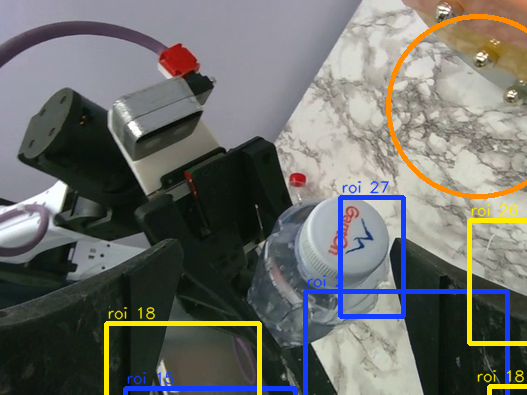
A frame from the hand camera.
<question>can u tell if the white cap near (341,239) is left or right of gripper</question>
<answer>Right.</answer>
